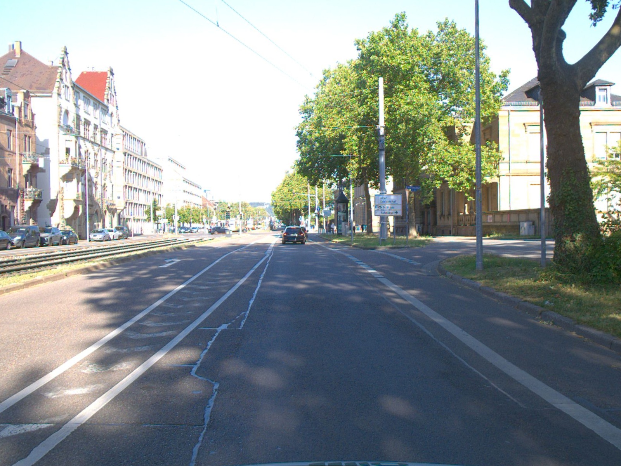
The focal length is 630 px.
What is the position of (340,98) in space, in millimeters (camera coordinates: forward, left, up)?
(47735, -2281, 9761)

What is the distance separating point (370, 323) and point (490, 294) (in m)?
4.67

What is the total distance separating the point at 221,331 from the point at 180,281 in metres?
7.43

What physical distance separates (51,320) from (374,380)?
19.2 ft

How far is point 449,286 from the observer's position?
1549 centimetres

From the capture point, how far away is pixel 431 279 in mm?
17056

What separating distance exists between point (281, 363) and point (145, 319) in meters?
3.99

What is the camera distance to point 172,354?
7.45 m

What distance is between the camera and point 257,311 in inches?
439

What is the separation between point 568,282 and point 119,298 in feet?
29.7

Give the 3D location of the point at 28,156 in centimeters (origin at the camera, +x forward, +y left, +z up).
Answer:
(6375, 2835, 735)

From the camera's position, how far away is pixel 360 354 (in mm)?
7645

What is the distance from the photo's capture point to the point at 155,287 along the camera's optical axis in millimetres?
15021

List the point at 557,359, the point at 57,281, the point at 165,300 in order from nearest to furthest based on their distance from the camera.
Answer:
the point at 557,359, the point at 165,300, the point at 57,281

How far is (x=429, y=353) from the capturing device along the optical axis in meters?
7.82

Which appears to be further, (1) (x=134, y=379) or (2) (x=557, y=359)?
(2) (x=557, y=359)

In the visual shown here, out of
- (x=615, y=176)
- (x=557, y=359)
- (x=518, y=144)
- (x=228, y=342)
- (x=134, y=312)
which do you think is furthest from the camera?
(x=518, y=144)

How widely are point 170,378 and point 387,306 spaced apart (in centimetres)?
631

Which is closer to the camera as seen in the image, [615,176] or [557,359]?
[557,359]

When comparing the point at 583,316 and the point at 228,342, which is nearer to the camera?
the point at 228,342

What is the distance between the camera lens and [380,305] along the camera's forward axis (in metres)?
12.1

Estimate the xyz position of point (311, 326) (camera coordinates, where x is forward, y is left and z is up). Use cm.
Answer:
(951, -2, -135)

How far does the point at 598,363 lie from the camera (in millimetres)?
7464
